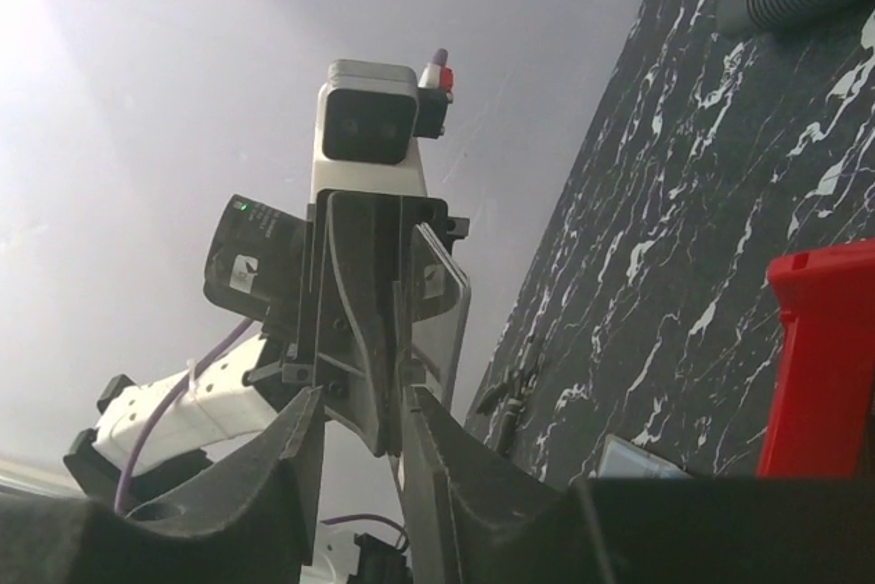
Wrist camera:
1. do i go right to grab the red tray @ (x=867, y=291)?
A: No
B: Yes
B
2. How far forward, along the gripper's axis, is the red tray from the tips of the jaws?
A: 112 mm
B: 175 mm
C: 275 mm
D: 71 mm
D
